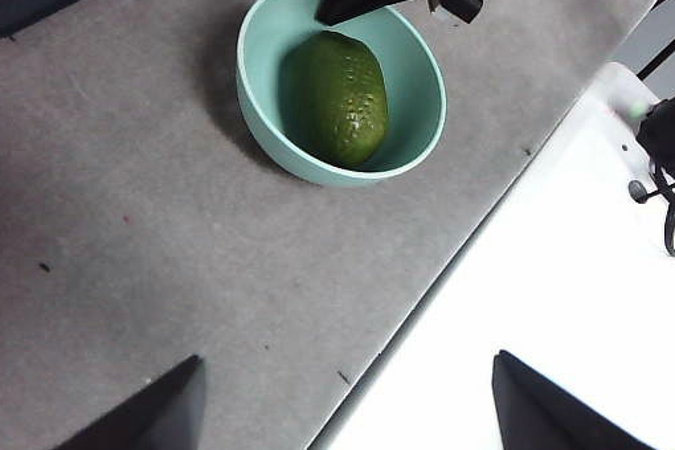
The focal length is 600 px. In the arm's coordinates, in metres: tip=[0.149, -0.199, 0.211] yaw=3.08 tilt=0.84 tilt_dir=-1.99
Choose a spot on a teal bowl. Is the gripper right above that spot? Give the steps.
Teal bowl: at (278, 23)
Going straight down, the gripper lands at: (207, 440)
Error right in the image ≈ 0.013 m
Error up in the image ≈ 0.217 m
Image right, in the arm's axes = (cos(yaw), sin(yaw)) = (cos(3.08), sin(3.08)) = (-0.998, 0.062)
Image up, in the arm's axes = (-sin(yaw), cos(yaw)) = (-0.062, -0.998)
Move = error right * image right + error up * image up = 0.013 * (-0.998, 0.062) + 0.217 * (-0.062, -0.998) = (-0.026, -0.216) m
Target = tip + move = (0.149, -0.199) + (-0.026, -0.216) = (0.123, -0.415) m
Length of the move = sqrt((-0.026)^2 + (-0.216)^2) = 0.218 m
Lined up (within 0.02 m)? 0.218 >= 0.02, so no
